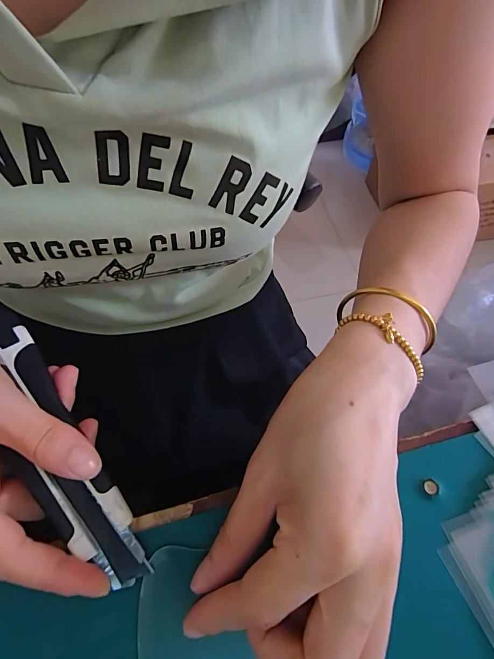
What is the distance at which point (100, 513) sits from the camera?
178 millimetres

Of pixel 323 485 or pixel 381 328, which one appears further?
pixel 381 328

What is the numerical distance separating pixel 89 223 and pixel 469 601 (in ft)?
0.800

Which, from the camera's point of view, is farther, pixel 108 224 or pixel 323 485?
pixel 108 224

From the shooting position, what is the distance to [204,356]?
31.3 centimetres

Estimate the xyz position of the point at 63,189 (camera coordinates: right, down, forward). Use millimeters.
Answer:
(-78, -59, 156)

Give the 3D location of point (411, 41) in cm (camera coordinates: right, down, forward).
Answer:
(7.8, -13.7, 17.4)

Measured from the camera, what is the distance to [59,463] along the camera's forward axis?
169mm

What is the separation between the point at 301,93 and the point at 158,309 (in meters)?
0.166

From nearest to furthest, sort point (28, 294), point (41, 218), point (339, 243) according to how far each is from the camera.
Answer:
point (41, 218)
point (28, 294)
point (339, 243)

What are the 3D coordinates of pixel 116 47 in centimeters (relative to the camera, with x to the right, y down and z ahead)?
(-4.4, -9.6, 12.5)

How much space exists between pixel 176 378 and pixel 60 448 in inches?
5.46

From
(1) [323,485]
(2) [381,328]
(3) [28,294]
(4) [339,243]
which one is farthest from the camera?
(4) [339,243]

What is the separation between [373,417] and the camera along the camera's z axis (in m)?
0.159

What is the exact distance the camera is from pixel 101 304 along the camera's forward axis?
256 mm

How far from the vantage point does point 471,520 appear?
0.600ft

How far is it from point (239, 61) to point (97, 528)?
20.7cm

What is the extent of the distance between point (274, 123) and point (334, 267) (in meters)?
1.144

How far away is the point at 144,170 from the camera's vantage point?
0.521 ft

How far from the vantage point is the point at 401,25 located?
0.168 m

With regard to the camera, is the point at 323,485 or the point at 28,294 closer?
the point at 323,485

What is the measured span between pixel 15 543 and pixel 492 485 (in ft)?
0.745

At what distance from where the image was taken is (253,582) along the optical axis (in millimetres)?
136
